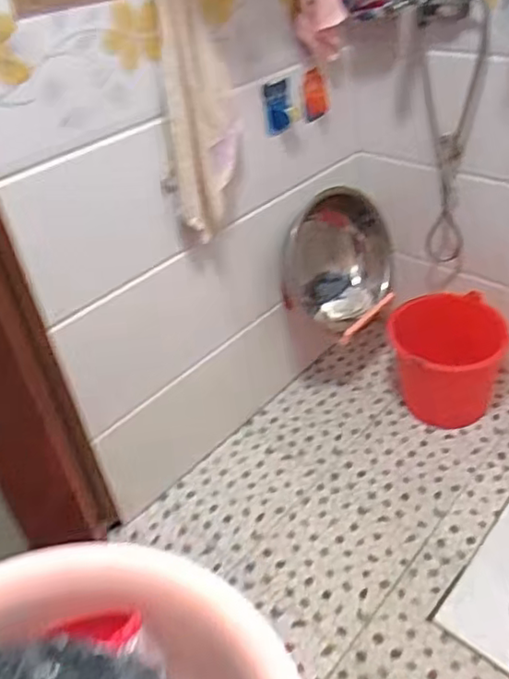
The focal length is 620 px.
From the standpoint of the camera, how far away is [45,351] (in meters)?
1.231

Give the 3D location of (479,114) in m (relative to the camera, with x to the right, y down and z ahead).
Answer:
(0.549, -0.545, 1.426)

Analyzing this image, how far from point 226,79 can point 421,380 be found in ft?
3.102

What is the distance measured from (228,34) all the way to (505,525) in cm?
125.0

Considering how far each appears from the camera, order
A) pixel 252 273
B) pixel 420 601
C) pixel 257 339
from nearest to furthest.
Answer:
pixel 420 601 → pixel 252 273 → pixel 257 339

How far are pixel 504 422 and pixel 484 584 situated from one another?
0.466m

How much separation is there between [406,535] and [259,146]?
0.957m

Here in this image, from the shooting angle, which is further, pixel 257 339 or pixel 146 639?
pixel 257 339

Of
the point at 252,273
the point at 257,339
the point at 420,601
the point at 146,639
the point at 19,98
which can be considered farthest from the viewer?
the point at 257,339

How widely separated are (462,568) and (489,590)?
0.069 meters

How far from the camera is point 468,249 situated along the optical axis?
1627 millimetres

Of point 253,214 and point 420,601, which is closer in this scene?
point 420,601

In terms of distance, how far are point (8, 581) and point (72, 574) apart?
40 mm

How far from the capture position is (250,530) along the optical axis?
59.45 inches

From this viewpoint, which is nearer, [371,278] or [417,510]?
[417,510]

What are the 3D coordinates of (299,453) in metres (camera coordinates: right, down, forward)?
(0.120, 0.290, 1.665)

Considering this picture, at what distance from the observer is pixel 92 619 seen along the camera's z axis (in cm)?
43.1

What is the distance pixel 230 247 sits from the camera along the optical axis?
156.6 cm

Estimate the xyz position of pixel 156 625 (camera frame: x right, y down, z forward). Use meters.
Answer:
(-0.060, 0.177, 0.425)

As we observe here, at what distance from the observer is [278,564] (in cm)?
142.9

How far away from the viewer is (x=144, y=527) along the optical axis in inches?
60.56

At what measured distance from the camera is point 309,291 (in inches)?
68.16

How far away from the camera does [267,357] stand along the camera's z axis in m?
2.303
